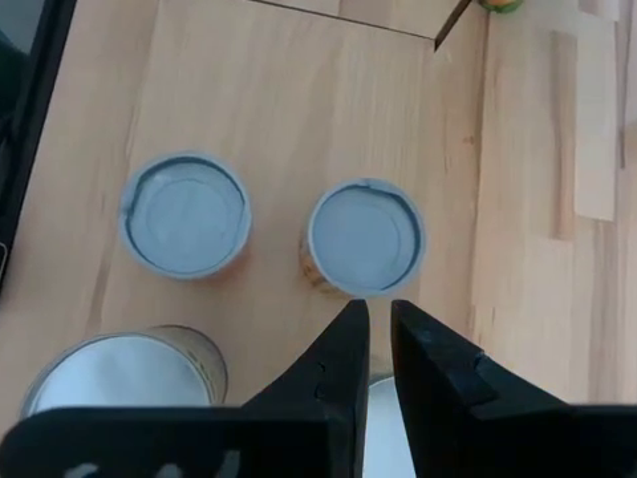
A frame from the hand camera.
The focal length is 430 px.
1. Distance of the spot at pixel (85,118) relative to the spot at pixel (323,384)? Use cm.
Approximately 32.7 centimetres.
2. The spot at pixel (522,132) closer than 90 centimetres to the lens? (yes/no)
yes
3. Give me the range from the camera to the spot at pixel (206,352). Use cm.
22.4 centimetres or so.
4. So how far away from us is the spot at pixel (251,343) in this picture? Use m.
That's 0.271 metres.
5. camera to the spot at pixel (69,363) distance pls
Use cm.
Its depth is about 16.9 centimetres.
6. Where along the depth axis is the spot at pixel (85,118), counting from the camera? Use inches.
I'd estimate 12.7 inches.
